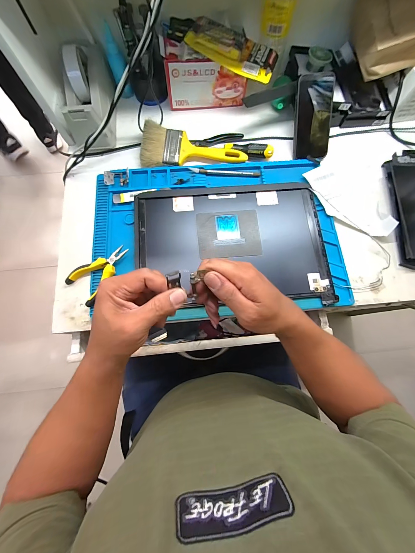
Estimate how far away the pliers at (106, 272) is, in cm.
39.6
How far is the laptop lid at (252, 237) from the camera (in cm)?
42.4
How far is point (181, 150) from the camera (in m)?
0.456
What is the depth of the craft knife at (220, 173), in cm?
46.4
